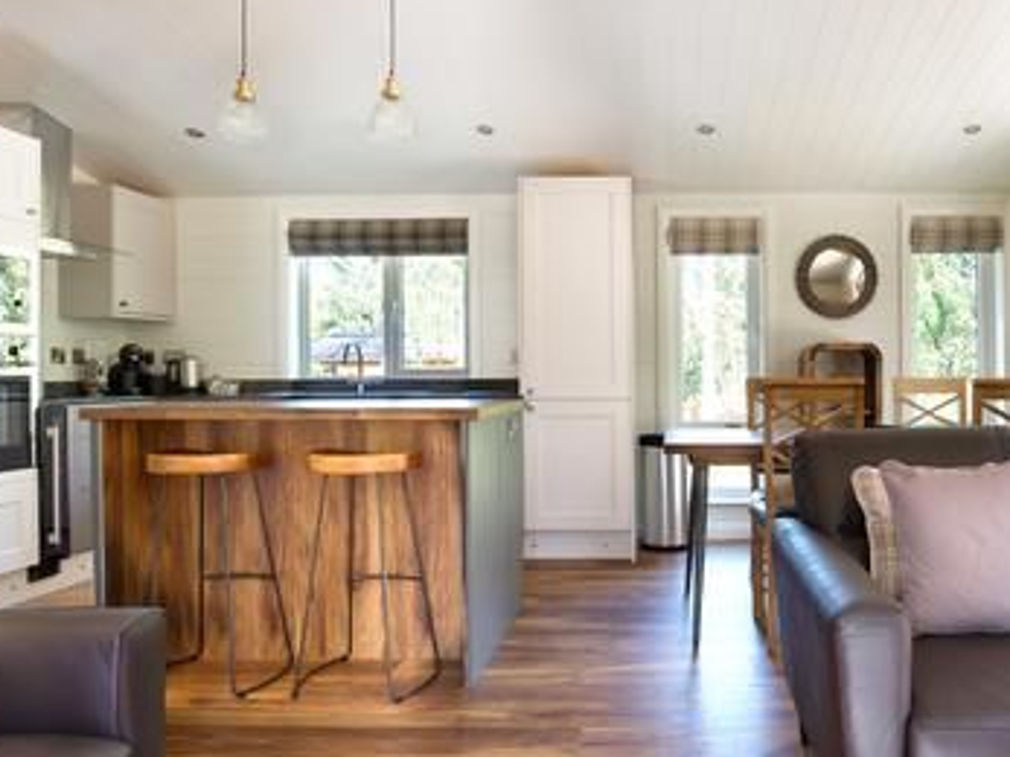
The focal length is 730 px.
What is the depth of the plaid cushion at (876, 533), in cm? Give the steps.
Edge pixels: (865, 465), (893, 598)
Actual size ≈ 36.0 cm
Size in the image = √((893 − 865)² + (598 − 465)²) = 136 px
Distance = focal length × actual size / size in the image = 730 × 36.0 / 136 = 193.2 cm
